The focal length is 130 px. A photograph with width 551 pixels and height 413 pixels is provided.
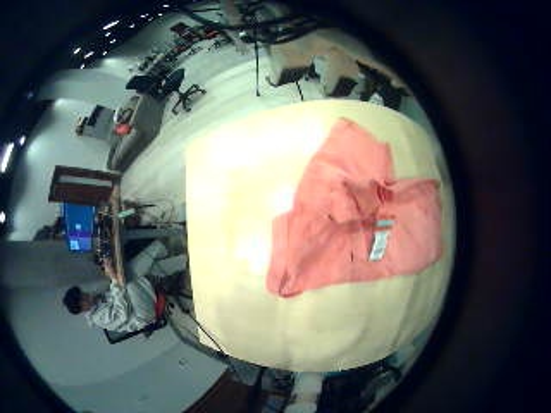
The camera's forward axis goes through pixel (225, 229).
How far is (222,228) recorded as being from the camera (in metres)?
0.342

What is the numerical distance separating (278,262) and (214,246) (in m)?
0.176

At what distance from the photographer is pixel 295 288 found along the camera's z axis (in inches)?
8.28

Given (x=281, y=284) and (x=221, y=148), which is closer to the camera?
(x=281, y=284)

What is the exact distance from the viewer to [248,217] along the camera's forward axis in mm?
303

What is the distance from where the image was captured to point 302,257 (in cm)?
21.7

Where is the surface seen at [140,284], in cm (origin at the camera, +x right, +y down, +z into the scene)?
(-65.9, 43.5, 83.8)

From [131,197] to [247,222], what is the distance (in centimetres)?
318.5

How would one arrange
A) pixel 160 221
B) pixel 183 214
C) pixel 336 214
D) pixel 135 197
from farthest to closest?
pixel 135 197 → pixel 160 221 → pixel 183 214 → pixel 336 214

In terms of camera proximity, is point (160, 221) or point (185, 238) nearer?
point (185, 238)

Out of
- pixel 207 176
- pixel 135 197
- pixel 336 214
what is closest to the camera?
pixel 336 214

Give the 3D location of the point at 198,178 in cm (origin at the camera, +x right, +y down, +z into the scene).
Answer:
(-8.4, -16.1, 38.7)

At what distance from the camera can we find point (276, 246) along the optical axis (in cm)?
26.0

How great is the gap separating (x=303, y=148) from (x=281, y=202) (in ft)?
0.447

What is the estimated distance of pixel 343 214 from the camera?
0.492ft

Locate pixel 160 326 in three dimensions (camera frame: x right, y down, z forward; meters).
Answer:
(-0.643, 0.975, 1.006)

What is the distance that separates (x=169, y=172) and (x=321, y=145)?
1.908 metres

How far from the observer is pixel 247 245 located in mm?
307

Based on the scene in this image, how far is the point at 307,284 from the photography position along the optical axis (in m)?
0.208

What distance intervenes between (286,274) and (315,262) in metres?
0.062

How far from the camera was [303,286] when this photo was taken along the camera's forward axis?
0.686 feet

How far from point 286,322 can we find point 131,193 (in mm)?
3398

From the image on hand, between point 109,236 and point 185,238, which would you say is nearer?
point 109,236
